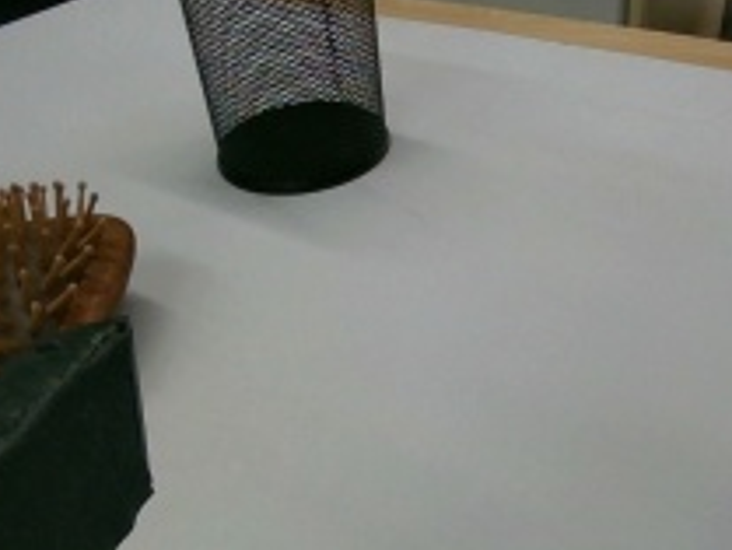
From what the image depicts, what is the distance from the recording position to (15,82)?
0.495m

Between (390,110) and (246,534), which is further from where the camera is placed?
(390,110)

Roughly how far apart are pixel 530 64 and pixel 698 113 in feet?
0.342

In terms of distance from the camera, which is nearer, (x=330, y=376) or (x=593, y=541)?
(x=593, y=541)

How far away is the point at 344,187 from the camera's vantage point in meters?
0.339

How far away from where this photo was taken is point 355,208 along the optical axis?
323mm

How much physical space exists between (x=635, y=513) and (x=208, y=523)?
0.363 feet

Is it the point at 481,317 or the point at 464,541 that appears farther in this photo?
the point at 481,317

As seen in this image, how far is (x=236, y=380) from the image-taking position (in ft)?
0.805

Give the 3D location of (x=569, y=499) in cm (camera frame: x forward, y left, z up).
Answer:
(19.3, -5.3, -5.8)

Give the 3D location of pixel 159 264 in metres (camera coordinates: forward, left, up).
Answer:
(0.306, 0.081, 0.004)

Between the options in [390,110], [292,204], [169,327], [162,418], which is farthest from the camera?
[390,110]

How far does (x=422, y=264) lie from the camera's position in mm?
285

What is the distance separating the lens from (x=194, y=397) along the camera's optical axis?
0.242 metres

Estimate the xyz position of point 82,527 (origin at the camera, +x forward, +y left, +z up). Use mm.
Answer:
(80, 29, -26)

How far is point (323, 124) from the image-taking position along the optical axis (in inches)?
12.75

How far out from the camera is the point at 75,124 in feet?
1.411

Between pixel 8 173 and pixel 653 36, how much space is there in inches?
15.35

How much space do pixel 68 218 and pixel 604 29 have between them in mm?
376

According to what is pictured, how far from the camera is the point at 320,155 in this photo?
0.330m

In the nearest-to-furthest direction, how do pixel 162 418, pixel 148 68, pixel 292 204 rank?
pixel 162 418
pixel 292 204
pixel 148 68

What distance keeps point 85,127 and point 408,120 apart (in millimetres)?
176

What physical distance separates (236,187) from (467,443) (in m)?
0.184
